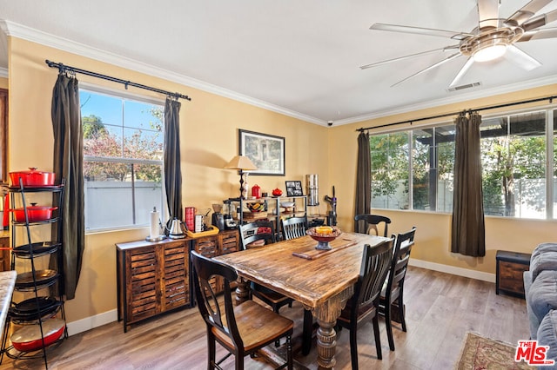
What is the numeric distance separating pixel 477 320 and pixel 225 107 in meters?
3.94

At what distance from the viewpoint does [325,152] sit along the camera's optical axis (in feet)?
18.1

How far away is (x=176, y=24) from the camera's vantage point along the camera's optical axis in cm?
214

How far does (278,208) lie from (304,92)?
182 cm

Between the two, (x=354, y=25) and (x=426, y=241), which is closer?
(x=354, y=25)

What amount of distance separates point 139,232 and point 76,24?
2025mm

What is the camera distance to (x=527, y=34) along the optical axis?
176cm

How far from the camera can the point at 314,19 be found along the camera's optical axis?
82.0 inches

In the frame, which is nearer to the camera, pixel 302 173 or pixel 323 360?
pixel 323 360

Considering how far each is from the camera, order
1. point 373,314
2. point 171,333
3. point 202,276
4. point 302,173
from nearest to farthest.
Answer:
1. point 202,276
2. point 373,314
3. point 171,333
4. point 302,173

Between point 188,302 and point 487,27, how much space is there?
3.59m

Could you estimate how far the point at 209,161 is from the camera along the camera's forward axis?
11.4ft

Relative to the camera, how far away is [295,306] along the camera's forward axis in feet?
9.58

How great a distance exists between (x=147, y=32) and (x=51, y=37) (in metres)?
0.89

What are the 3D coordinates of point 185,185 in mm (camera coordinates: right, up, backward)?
(-1186, -6, -3221)

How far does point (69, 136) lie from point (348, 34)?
2728 millimetres

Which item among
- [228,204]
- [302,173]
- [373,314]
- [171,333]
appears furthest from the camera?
[302,173]

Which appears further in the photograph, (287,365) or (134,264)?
(134,264)

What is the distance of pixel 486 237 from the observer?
368 cm

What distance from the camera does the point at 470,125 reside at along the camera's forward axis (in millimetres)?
3713

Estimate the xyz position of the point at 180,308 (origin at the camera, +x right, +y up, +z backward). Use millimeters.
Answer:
(-1101, -1395, -2832)

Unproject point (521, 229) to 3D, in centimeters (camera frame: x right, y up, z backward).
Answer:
(332, -61, -343)

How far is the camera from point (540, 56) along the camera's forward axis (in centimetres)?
269
